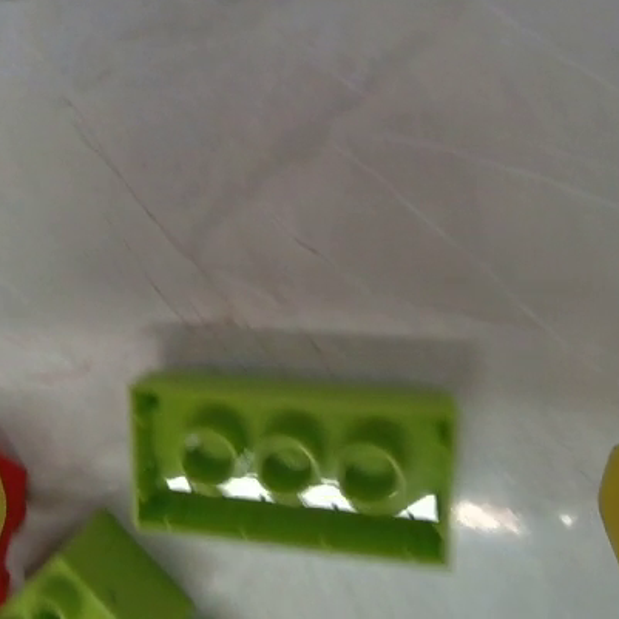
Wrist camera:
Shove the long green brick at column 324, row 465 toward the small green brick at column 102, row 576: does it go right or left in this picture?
Left
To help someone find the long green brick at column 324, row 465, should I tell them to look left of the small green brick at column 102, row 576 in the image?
No
